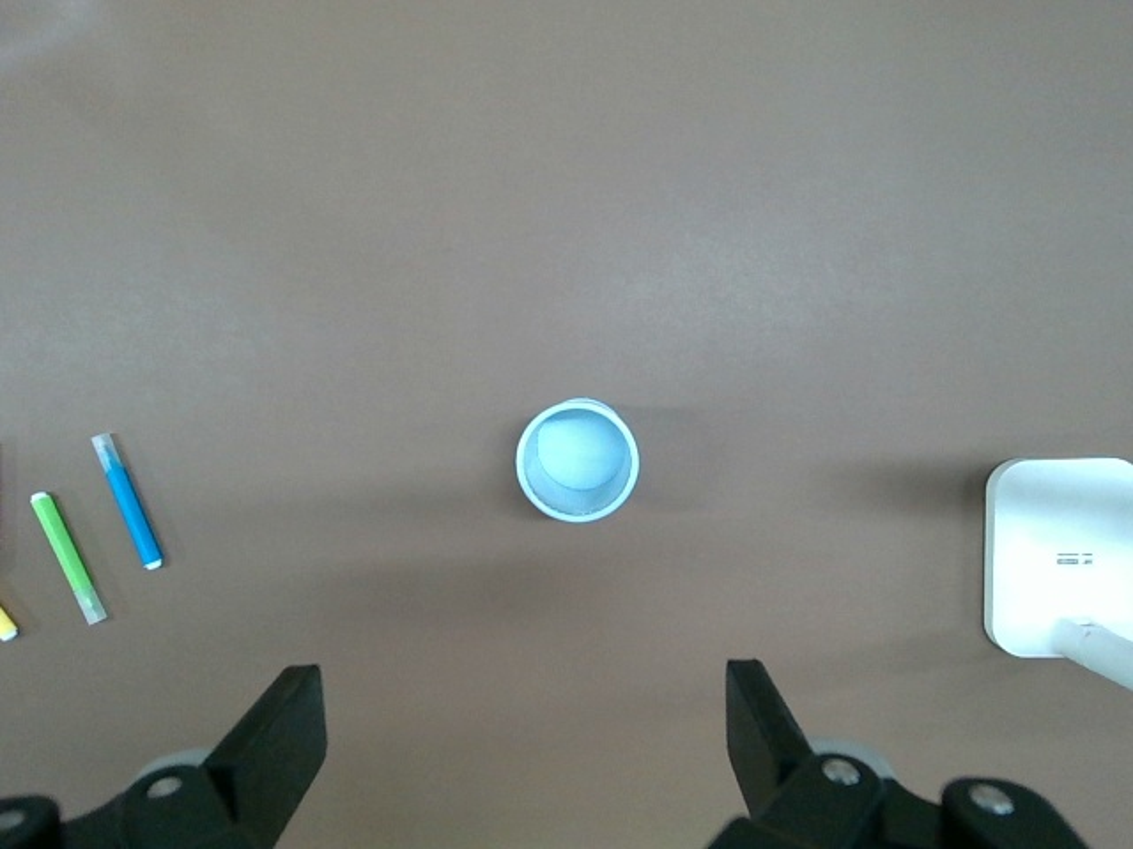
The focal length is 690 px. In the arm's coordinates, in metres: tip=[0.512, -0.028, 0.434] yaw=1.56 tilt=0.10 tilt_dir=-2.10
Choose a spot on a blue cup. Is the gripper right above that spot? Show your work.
Blue cup: pixel (576, 462)
Where the gripper would land: (598, 465)
Gap right in the picture ≈ -0.019 m
Gap up in the picture ≈ 0.003 m
Picture right, in the arm's axes = (cos(yaw), sin(yaw)) = (cos(1.56), sin(1.56)) = (0.011, 1.000)
Picture up, in the arm's axes = (-sin(yaw), cos(yaw)) = (-1.000, 0.011)
Move = gap right · picture right + gap up · picture up = -0.019 · (0.011, 1.000) + 0.003 · (-1.000, 0.011) = (-0.003, -0.019) m
New position = tip + move = (0.512, -0.028) + (-0.003, -0.019) = (0.509, -0.047) m
Distance to move = √((-0.003)² + (-0.019)²) = 0.019 m
Lined up (within 0.02 m)? 0.019 < 0.02, so yes
